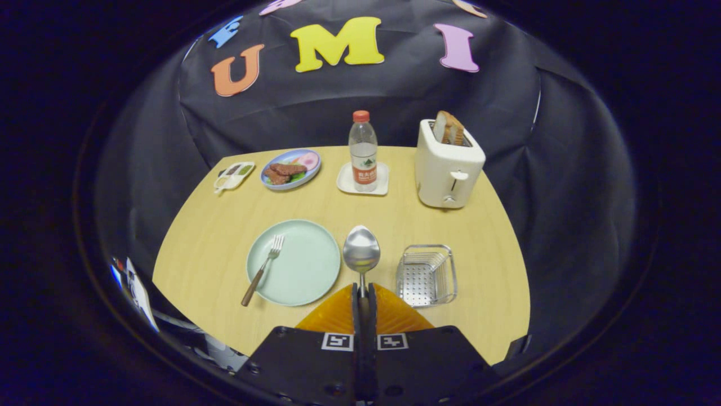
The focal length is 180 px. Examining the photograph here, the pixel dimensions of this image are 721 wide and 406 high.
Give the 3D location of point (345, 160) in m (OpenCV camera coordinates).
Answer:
(-0.069, -0.176, 0.582)

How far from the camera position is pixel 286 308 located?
0.27 metres

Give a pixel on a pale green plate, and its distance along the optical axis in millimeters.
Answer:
(304,270), 325 millimeters

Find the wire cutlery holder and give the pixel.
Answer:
(426, 274)

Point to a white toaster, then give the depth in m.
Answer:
(448, 169), 0.333 m

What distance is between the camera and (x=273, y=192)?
1.630ft

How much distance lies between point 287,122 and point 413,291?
0.84 metres

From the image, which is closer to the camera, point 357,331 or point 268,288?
point 357,331

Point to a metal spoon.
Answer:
(361,250)

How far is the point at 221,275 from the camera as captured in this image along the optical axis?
0.30 m

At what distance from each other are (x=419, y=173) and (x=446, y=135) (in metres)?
0.13

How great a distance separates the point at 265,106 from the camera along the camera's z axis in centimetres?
59.5

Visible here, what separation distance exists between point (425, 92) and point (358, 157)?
0.49 m

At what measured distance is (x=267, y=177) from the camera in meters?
0.52

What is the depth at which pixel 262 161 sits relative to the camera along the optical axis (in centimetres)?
62.6

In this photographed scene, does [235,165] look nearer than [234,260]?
No

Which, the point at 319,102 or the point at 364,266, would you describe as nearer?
the point at 364,266

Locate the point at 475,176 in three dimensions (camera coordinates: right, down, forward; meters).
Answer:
(0.237, -0.076, 0.337)

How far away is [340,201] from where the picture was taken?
0.46 meters

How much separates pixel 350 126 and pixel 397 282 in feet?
2.25

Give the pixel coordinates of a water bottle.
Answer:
(363, 149)

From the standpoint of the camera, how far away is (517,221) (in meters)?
0.72

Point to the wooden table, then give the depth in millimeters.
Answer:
(214, 237), 382 millimeters
